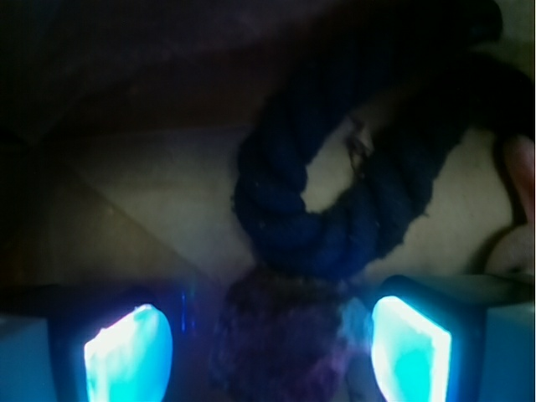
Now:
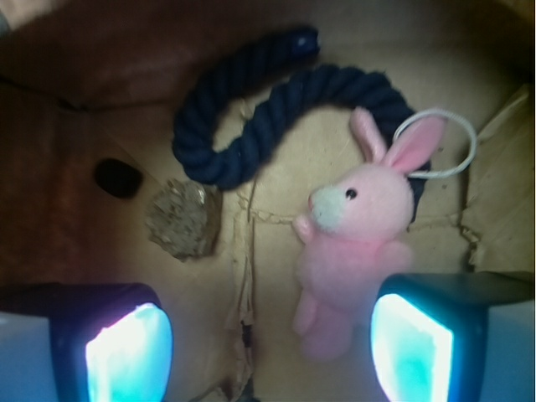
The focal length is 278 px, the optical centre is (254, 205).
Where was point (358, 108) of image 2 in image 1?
[519, 135]
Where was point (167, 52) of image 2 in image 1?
[218, 21]
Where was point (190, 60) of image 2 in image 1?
[257, 41]
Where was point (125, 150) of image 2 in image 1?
[124, 212]
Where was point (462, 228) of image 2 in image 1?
out of view
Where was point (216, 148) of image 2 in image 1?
[303, 202]
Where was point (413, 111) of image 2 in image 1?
out of view
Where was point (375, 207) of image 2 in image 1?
out of view
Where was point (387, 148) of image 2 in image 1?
out of view
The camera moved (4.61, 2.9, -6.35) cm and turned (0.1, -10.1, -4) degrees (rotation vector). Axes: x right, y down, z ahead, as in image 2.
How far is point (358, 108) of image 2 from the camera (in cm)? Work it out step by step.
Match in image 1: (519, 135)
Lens distortion: too large to triangulate
Estimated depth ≈ 12.3 cm
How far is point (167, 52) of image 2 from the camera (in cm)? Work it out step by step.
Match in image 1: (218, 21)
Lens distortion: too large to triangulate
Estimated depth ≈ 12.5 cm
